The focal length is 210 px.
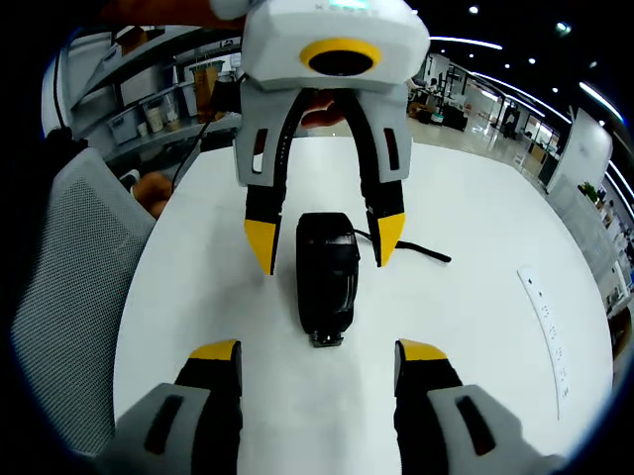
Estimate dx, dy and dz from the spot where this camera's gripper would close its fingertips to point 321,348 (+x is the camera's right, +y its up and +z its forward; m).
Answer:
(-0.002, -0.032, 0.047)

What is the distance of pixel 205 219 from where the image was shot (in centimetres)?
27.8

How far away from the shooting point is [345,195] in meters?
0.321

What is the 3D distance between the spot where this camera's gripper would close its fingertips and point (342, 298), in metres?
0.034

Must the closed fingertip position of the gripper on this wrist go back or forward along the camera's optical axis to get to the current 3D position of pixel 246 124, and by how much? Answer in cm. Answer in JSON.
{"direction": "back", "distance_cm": 2.7}

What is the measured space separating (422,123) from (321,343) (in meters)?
4.311

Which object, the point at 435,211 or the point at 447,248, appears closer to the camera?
the point at 447,248

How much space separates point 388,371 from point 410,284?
0.101 metres

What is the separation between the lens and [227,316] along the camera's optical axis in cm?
18.7

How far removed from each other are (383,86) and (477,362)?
26.1 centimetres

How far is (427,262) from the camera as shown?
238 mm

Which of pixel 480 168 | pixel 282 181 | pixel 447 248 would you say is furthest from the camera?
pixel 480 168

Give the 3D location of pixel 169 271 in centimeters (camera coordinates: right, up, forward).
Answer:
(-19.0, -3.5, 21.5)

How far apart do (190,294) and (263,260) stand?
12.4 centimetres

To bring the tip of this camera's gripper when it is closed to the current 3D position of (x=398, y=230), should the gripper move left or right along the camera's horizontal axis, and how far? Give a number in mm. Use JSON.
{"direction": "right", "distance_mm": 52}

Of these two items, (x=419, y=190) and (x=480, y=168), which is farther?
(x=480, y=168)

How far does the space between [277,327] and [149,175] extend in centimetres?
83.3

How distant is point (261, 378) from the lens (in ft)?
0.492

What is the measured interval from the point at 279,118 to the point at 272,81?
2.3cm

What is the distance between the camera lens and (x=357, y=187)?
0.337 metres

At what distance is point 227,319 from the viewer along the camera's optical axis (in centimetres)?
18.5

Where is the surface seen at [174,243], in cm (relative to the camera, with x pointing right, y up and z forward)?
(-20.4, 0.1, 24.5)

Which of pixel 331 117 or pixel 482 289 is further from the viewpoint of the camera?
pixel 482 289

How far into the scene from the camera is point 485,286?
213mm

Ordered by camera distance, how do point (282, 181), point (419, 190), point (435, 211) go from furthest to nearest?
point (419, 190)
point (435, 211)
point (282, 181)

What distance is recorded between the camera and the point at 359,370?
158 millimetres

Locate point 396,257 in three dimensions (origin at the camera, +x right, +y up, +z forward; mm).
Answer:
(94, -16, 242)
